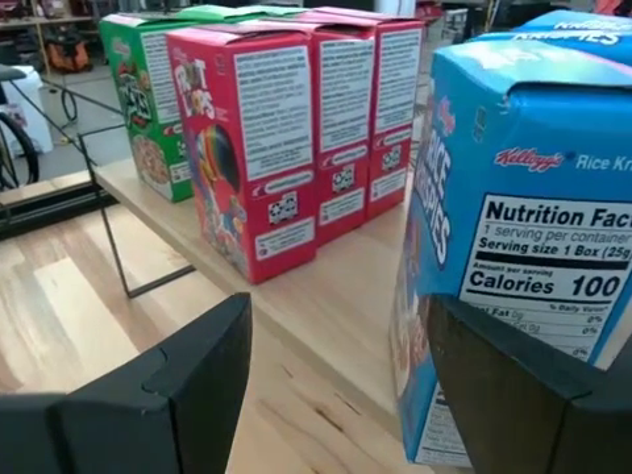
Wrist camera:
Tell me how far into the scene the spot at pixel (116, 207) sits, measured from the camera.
64.4 cm
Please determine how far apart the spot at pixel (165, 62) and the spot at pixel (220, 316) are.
24.1 cm
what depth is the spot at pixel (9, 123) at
118.0 cm
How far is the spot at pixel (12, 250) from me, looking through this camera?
54.0 cm
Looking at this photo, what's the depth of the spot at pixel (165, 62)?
27.4 cm
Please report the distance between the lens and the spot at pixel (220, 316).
8.8 cm
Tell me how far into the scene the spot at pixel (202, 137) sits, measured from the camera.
22.1 cm
